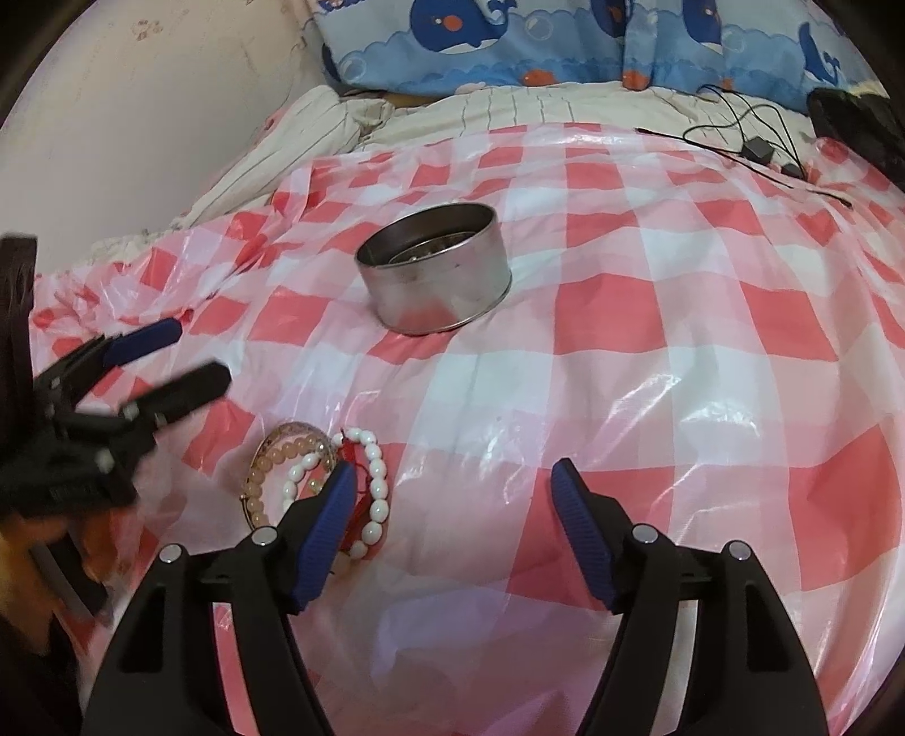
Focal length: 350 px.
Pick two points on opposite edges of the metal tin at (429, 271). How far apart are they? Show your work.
Real size ≈ 8.6 cm
Endpoints: (370, 293), (503, 246)
Size in the image = √((503 - 370)² + (293 - 246)²) = 141 px
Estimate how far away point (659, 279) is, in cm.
16.2
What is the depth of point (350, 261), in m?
0.28
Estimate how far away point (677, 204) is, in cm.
20.3
